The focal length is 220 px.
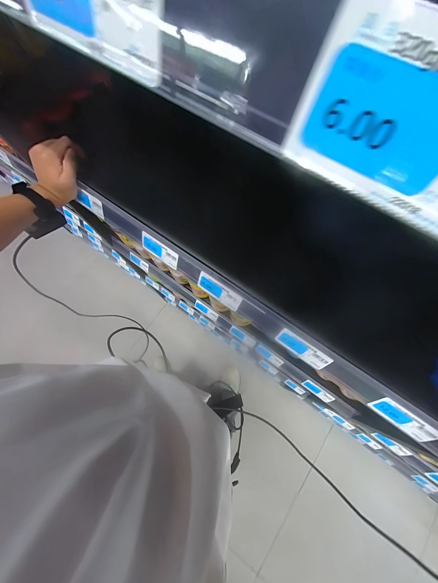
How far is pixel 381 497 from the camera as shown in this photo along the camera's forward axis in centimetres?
127.5

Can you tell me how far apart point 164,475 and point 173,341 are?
1.31 m

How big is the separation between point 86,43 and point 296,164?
0.348 ft

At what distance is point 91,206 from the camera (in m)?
0.43

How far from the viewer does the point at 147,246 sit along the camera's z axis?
0.40 m

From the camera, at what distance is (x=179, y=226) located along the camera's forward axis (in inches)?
19.76

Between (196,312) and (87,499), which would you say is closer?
(87,499)

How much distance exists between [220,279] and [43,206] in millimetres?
360

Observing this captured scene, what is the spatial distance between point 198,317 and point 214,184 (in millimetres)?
685

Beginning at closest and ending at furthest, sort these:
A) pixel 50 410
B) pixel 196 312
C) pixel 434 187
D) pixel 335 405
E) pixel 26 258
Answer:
pixel 434 187, pixel 50 410, pixel 335 405, pixel 196 312, pixel 26 258

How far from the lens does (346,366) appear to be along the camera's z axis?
309mm

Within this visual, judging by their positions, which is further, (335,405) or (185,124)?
(335,405)

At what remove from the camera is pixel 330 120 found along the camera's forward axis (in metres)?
0.07

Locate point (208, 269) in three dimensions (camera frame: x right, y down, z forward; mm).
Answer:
(-16, -35, 349)

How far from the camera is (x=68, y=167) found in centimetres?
37.3

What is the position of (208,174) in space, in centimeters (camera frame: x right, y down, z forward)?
(-1.8, -19.7, 37.6)

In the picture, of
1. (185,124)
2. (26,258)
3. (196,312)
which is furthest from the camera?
(26,258)

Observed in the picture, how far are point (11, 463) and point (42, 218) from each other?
1.396 feet

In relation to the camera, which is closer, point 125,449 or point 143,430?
point 125,449

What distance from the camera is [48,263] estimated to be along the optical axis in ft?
5.87

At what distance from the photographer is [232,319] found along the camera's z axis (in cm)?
60.8

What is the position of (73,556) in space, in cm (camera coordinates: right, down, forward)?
(-7.7, 14.1, 11.9)

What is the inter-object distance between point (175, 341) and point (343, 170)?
1486mm
